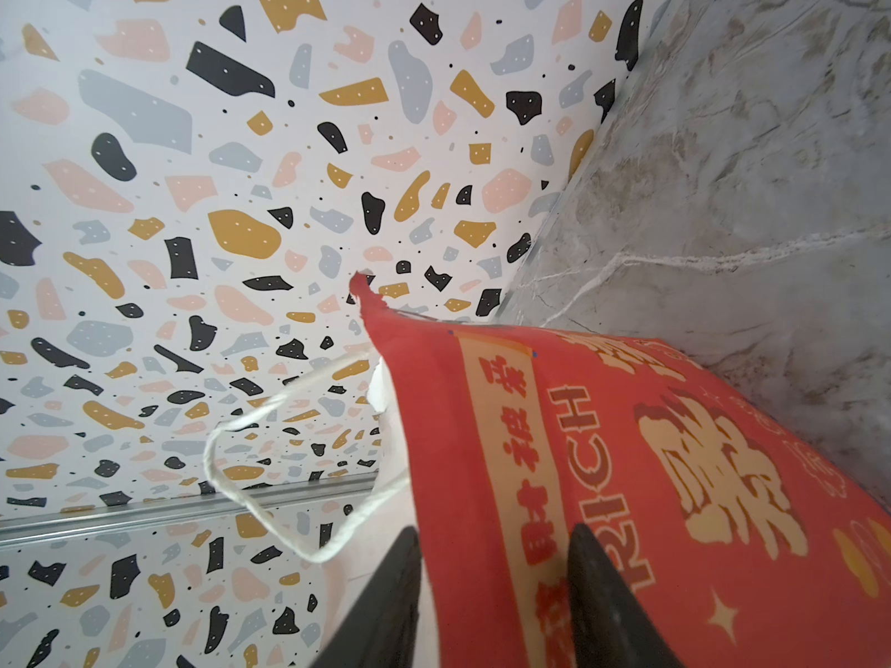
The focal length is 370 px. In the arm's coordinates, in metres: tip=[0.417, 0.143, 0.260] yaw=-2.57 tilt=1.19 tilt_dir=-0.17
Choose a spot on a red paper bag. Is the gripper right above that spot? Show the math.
Red paper bag: pixel (738, 520)
Going straight down, the gripper lands at: (867, 470)
Offset right in the picture ≈ 0.017 m, after correcting for the viewing angle (in raw pixels, the point is left of the landing spot)
Offset up in the picture ≈ -0.001 m
Picture right, in the arm's axes = (cos(yaw), sin(yaw)) = (cos(-2.57), sin(-2.57)) = (-0.841, -0.541)
Picture up, in the arm's axes = (-sin(yaw), cos(yaw)) = (0.541, -0.841)
Move = offset right × picture right + offset up × picture up = 0.017 × (-0.841, -0.541) + (-0.001) × (0.541, -0.841) = (-0.015, -0.008) m
New position = tip + move = (0.417, 0.143) + (-0.015, -0.008) = (0.402, 0.135) m
Length of the move = √((-0.015)² + (-0.008)²) = 0.017 m
Lined up (within 0.02 m)? 0.017 < 0.02, so yes
